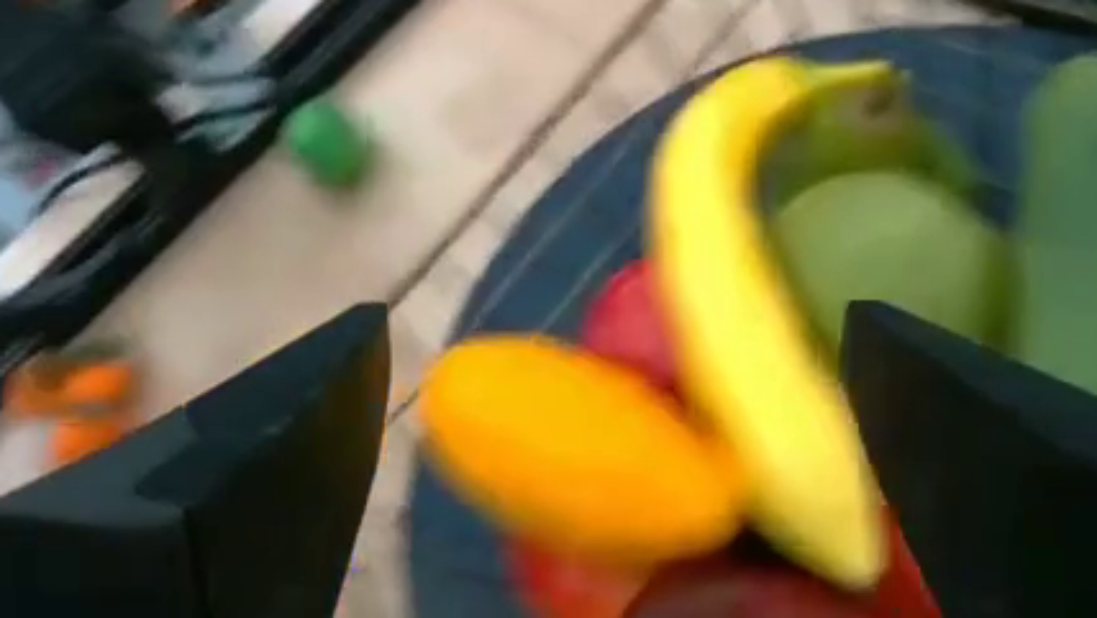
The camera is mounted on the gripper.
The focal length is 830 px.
- Taking horizontal pixel position as a number rising toward the right, does the green lime score higher than the green fruit at [880, 237]?
- No
- Which way should I push the green fruit at [880, 237] to get it farther from the green lime: left or right, from the camera's view?
- Right
- With only the camera's flash as light, would the green lime receive more flash light than the green fruit at [880, 237]?
- No
- If the rule is 'grab the green fruit at [880, 237] unless it is farther from the camera than the green lime', should the green fruit at [880, 237] be grabbed?
- Yes
